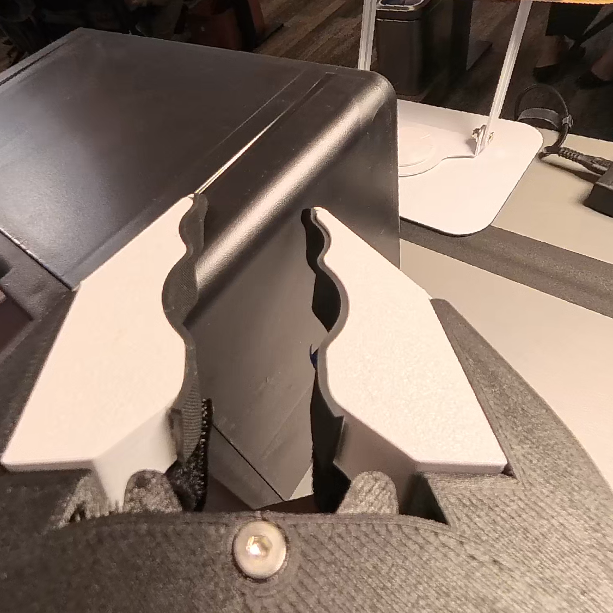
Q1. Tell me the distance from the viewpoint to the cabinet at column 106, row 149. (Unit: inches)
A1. I'd say 7.1 inches.

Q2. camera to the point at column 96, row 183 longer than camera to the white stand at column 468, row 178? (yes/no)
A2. No.

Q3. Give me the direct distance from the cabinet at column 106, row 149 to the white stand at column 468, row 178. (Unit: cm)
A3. approx 34.8 centimeters

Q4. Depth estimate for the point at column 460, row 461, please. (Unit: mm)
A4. Estimated at 71 millimeters.

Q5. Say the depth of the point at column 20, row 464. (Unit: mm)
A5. The point at column 20, row 464 sits about 62 millimeters away.

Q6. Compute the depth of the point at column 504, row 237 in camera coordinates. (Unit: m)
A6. Somewhere near 0.385 meters.

